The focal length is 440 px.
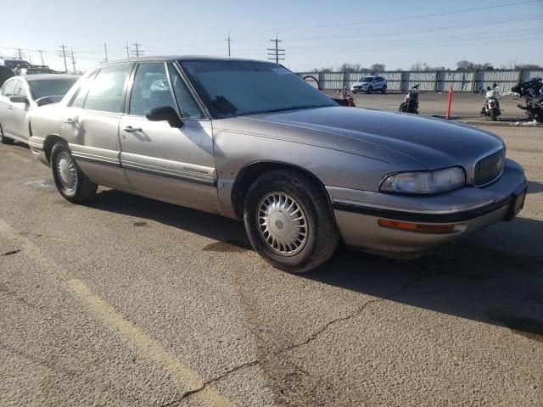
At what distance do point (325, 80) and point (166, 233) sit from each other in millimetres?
51585

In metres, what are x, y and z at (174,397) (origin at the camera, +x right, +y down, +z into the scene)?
(-0.45, 0.91, 2.07)

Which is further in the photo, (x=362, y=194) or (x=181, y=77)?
(x=181, y=77)

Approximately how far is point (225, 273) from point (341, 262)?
37.2 inches

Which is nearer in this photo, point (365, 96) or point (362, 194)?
point (362, 194)

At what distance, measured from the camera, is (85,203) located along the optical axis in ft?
17.6

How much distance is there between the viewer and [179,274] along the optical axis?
3.40 meters

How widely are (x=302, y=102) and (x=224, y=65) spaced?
0.82m

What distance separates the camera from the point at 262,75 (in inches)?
170

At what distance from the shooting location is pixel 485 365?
2.27 metres

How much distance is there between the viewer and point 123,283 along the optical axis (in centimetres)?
326

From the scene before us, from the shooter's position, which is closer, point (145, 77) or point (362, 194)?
point (362, 194)

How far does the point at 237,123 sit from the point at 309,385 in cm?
204

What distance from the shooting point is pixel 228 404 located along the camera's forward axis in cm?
202

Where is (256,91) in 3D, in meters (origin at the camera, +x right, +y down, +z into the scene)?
(-0.14, -1.02, 4.04)

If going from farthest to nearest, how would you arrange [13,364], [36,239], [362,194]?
[36,239]
[362,194]
[13,364]

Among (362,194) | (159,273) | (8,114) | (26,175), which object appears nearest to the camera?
(362,194)

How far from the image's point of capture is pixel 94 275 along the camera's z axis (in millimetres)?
3406

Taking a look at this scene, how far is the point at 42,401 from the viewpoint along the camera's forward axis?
2.07 m

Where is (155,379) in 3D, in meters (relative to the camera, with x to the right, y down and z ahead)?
(-0.58, 0.88, 2.20)

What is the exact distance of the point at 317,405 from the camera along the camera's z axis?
201 centimetres

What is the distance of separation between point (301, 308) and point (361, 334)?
455 millimetres

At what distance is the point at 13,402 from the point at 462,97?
3615 centimetres
